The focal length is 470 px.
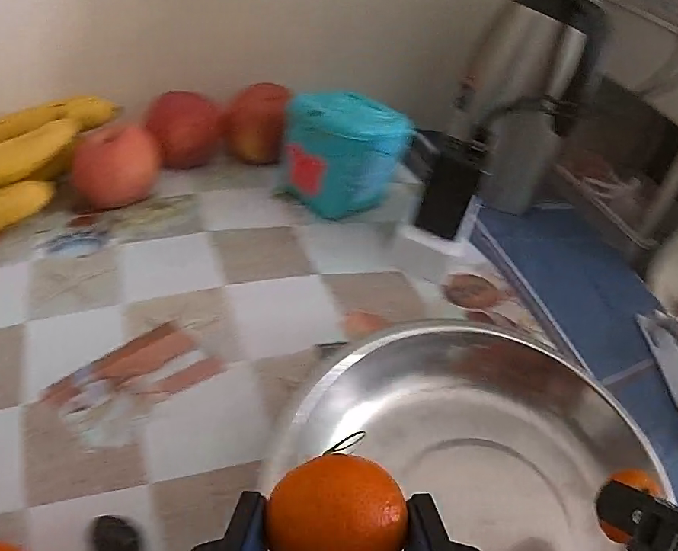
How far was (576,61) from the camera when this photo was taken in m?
0.326

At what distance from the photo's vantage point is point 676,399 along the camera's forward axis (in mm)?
307

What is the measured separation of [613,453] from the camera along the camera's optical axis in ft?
0.773

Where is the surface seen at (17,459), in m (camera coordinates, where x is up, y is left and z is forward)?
(-0.083, 0.164, 0.182)

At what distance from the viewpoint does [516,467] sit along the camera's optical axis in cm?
23.6

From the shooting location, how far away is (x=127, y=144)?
32.5cm

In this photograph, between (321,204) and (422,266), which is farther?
(321,204)

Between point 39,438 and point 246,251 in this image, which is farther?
point 246,251

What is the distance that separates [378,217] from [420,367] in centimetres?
17.3

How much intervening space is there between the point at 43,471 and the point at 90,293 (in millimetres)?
125

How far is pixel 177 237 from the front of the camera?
328 millimetres

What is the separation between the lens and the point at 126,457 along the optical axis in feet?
0.652

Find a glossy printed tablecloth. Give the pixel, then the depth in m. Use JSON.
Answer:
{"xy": [31, 333], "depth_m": 0.241}

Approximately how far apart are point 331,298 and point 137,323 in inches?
4.91

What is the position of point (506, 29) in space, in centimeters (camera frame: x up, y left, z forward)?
(24.9, -15.9, 39.4)

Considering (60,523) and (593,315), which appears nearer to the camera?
(60,523)

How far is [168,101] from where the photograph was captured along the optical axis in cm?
38.5

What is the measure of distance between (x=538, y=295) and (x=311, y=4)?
0.369 m
